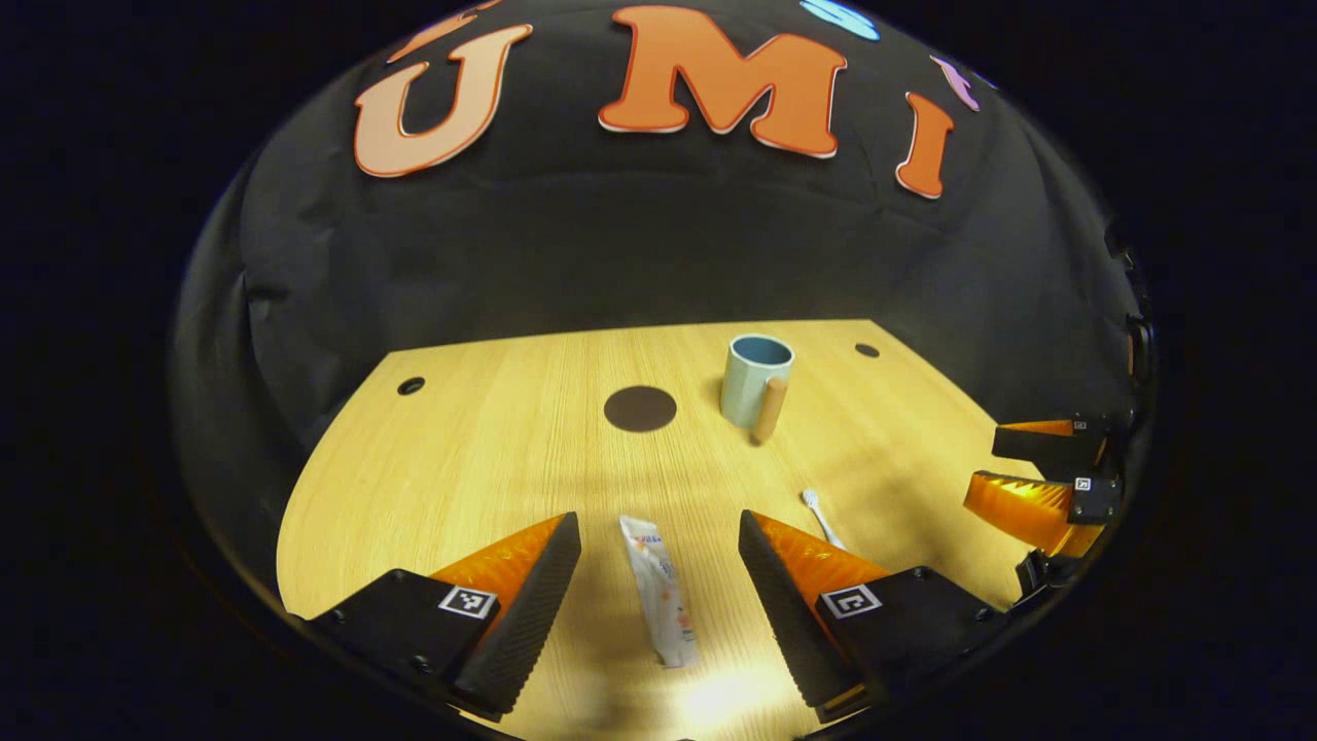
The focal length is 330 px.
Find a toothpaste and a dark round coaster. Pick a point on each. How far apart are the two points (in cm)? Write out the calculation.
Toothpaste: at (651, 564), depth ≈ 19.4 cm
Dark round coaster: at (642, 404), depth ≈ 34.5 cm
Gap in the image plane ≈ 11.5 cm
Depth gap = 34.5 − 19.4 = 15.1 cm
Straight-line distance = √(gap in the image plane² + depth gap²) = √(11.5² + 15.1²) = 19.0 cm
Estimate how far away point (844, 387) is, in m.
0.374
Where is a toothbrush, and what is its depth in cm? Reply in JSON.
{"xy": [807, 495], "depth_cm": 23.6}
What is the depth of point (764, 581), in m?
0.094
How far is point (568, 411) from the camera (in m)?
0.329
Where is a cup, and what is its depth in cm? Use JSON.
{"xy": [752, 402], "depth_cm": 29.3}
